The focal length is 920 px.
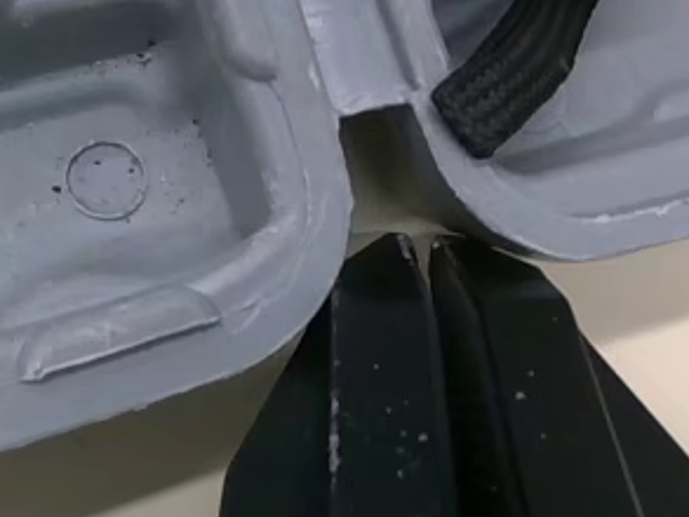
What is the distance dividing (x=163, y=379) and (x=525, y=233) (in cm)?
3.4

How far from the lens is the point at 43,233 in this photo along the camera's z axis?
9.0cm

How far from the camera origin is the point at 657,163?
0.291 feet

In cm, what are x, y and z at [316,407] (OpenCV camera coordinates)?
(-0.2, 1.2, 7.3)

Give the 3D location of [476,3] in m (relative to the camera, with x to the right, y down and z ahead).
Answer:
(0.013, -0.025, 0.089)

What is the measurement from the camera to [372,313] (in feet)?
0.258

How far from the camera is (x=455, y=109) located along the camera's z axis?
80 mm

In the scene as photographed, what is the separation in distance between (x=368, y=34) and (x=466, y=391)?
0.032 metres

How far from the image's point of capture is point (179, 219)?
0.092 metres

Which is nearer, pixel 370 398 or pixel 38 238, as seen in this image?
pixel 370 398

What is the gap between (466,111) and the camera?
0.081m

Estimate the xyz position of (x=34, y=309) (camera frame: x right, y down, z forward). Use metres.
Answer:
(-0.025, 0.004, 0.074)

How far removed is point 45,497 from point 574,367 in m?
0.053

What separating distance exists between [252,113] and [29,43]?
0.084 feet

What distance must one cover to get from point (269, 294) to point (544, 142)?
0.134ft

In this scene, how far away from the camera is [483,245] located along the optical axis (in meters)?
0.089

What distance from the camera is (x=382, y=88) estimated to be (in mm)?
80

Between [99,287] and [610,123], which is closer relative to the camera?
[99,287]

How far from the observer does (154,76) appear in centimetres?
9.4

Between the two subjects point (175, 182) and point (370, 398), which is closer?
point (370, 398)

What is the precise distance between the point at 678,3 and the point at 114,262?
0.239ft
